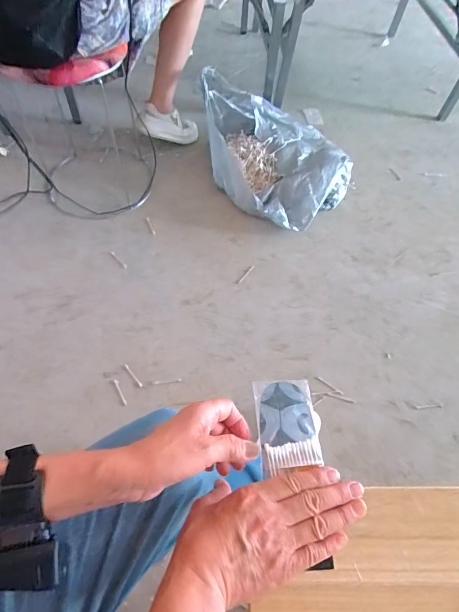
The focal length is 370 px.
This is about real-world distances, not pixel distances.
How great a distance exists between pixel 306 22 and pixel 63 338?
171.6cm

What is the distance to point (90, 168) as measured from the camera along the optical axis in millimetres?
1398

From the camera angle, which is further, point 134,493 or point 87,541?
point 87,541

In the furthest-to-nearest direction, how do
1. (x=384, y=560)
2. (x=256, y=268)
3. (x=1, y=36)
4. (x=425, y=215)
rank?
(x=425, y=215), (x=256, y=268), (x=1, y=36), (x=384, y=560)

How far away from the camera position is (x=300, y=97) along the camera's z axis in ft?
5.017

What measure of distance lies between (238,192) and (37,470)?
43.46 inches

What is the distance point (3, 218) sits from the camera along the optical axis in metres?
1.163

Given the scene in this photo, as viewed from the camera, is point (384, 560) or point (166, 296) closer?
point (384, 560)

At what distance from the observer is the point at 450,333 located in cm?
104.5

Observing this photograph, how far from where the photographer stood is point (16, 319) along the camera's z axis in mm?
1000

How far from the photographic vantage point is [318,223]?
4.009 feet

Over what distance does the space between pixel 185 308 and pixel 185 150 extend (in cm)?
68.0

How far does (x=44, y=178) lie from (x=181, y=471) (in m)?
1.133

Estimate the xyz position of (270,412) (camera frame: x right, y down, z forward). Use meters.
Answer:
(0.045, 0.118, 0.404)

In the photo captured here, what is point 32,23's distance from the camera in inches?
30.66

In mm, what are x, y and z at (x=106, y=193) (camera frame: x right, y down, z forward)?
(-438, -400, 1307)

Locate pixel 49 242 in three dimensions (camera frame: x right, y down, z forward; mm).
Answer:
(-581, -204, 1181)

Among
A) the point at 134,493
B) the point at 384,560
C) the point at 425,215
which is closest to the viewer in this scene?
the point at 134,493

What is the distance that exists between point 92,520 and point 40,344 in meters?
0.729

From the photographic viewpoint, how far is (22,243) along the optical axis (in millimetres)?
1182

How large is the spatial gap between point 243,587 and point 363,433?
0.671m

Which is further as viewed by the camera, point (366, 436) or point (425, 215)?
point (425, 215)

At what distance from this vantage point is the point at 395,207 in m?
1.276
